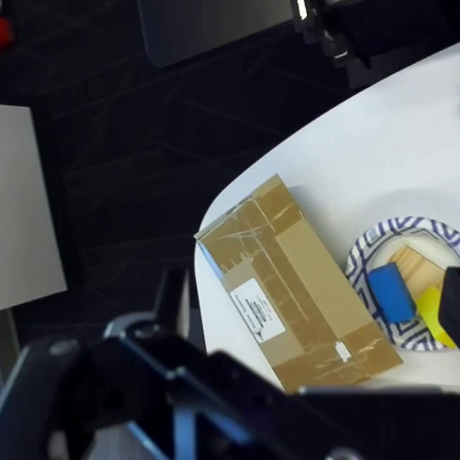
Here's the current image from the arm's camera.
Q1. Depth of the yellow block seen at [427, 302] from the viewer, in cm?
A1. About 52.9 cm.

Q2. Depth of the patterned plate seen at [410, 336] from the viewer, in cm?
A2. About 54.1 cm.

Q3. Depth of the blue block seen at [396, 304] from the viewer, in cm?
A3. About 53.1 cm.

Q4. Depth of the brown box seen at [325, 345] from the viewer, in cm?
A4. About 54.1 cm.

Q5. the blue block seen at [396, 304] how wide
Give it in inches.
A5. It's about 1.4 in across.

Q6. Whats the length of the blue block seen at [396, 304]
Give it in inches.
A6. About 2.6 in, I think.

